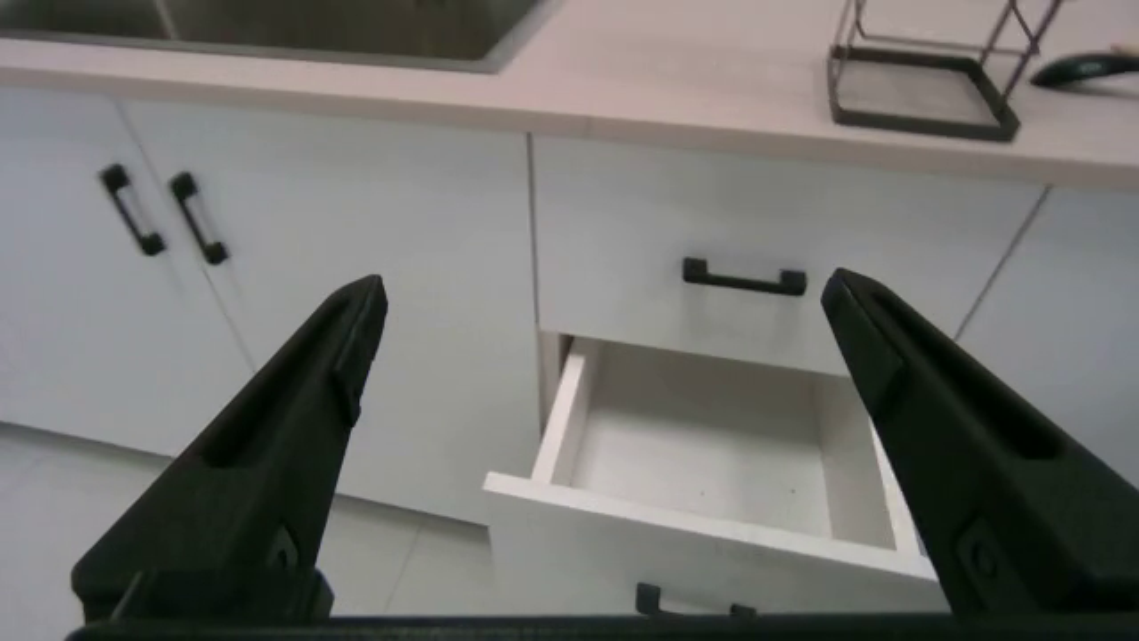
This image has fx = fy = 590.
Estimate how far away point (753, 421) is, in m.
0.73
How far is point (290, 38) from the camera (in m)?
0.90
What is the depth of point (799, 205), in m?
0.44
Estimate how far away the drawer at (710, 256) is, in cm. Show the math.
True span ≈ 35.5 cm
Edge pixels: (536, 239), (984, 284)
Apparent span = √((984 - 536)² + (284 - 239)²) = 450 px
Distance = focal length · true span / apparent span = 590 · 35.5 / 450 = 46.5 cm
